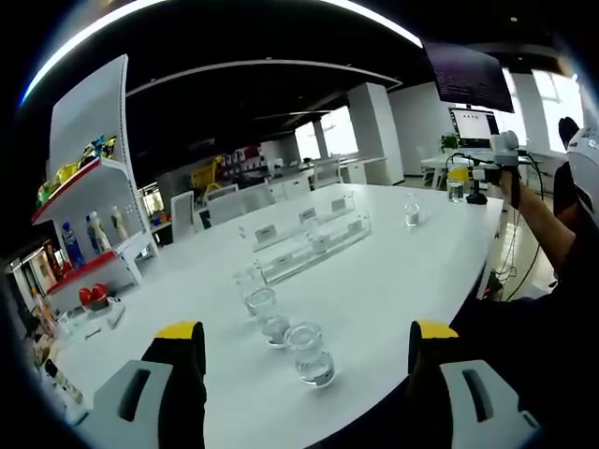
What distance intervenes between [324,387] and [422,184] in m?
4.41

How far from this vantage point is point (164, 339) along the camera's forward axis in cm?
7.0

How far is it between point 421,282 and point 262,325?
0.933 feet

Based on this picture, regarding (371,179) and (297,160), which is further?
(297,160)

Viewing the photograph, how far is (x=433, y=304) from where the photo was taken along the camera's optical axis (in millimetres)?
253

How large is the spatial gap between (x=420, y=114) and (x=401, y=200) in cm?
485.8

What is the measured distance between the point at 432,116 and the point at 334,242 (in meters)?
5.18

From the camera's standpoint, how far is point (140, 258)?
88.2cm

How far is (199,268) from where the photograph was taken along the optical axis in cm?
59.9

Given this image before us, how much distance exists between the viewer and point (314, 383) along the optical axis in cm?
17.4

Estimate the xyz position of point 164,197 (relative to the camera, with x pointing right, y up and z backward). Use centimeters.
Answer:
(-398.0, 87.5, -451.2)

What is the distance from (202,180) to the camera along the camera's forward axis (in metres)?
2.45

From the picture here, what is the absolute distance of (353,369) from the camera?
19.8 cm

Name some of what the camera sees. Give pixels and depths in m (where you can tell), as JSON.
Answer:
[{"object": "lone bottle", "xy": [412, 212], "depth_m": 0.517}, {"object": "white table", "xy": [402, 271], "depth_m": 0.358}, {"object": "clear reagent rack", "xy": [314, 245]}]

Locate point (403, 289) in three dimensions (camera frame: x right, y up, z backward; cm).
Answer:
(17.5, -10.8, -31.1)

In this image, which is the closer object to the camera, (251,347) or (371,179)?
(251,347)

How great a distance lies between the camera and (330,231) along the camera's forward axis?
1.698 feet

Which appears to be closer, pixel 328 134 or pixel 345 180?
pixel 345 180
